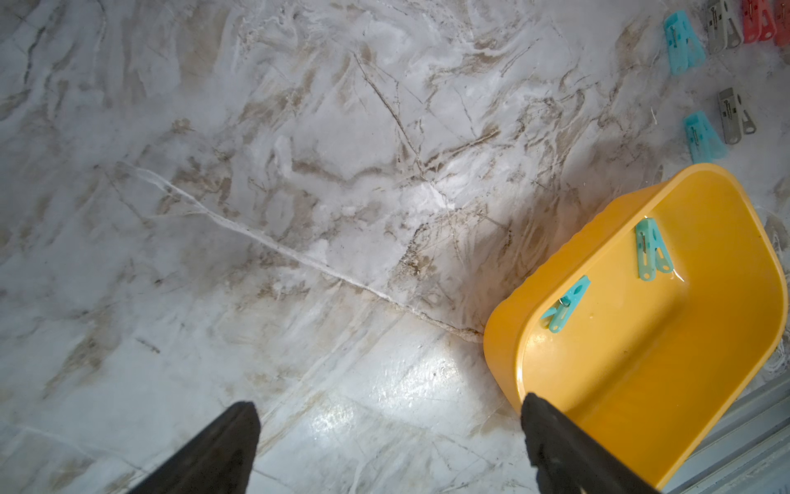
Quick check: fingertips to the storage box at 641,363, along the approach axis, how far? about 0.139 m
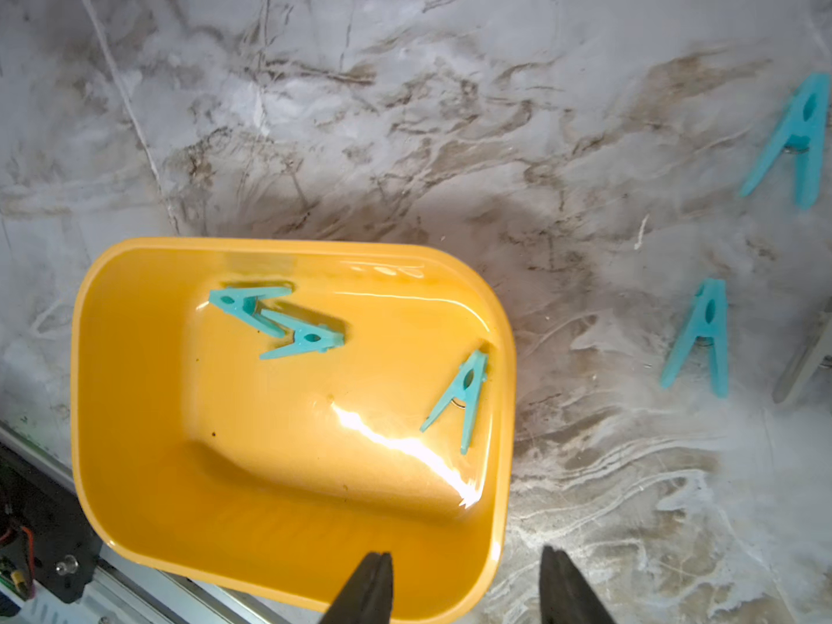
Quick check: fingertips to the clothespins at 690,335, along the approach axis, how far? about 0.118 m
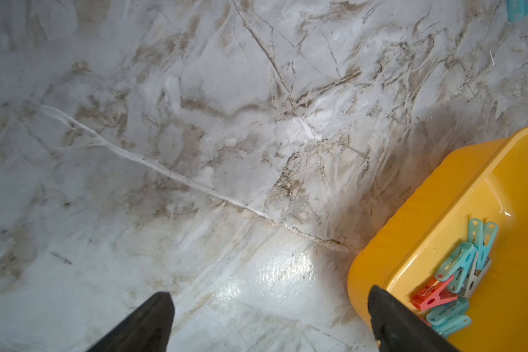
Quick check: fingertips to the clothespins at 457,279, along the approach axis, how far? about 0.107 m
